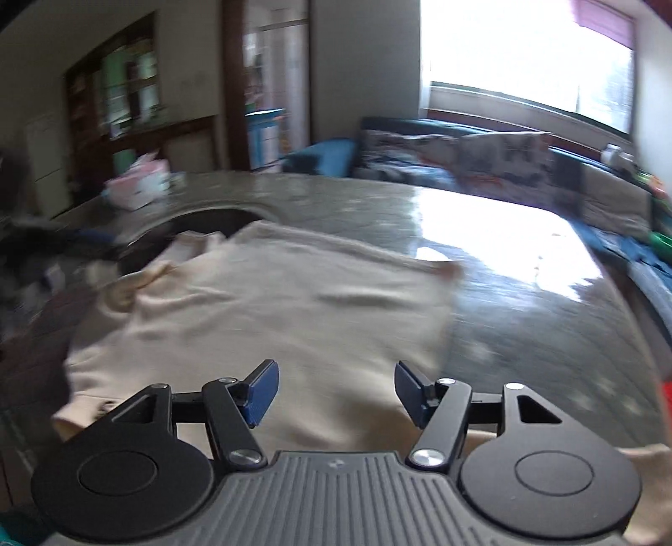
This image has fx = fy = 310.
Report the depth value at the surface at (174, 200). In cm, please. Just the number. 55.8
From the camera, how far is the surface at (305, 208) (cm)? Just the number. 48.2
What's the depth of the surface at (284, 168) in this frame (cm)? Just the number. 143.2
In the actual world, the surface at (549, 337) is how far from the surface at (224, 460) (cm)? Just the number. 28.5
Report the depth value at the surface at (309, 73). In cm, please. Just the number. 184.9
